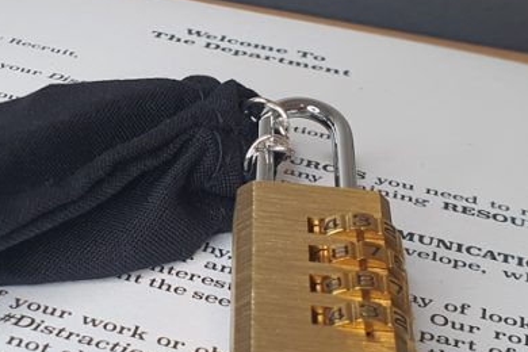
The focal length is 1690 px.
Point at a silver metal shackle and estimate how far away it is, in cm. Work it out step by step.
Position in the image: (280, 137)
Endpoints: (259, 129), (355, 148)
Span in the image = √((355 - 259)² + (148 - 129)²) = 98 px
Real span ≈ 2.2 cm
Depth = focal length × real span / span in the image = 1690 × 2.2 / 98 = 37.9 cm
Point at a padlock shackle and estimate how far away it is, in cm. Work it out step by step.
Position in the image: (333, 133)
Endpoints: (302, 96), (356, 187)
Span in the image = √((356 - 302)² + (187 - 96)²) = 106 px
Real span ≈ 2.4 cm
Depth = focal length × real span / span in the image = 1690 × 2.4 / 106 = 38.3 cm
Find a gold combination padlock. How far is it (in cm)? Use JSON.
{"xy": [318, 298], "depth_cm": 33.9}
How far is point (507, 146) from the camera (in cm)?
43.0
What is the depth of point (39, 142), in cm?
36.7
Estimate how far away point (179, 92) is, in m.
0.389
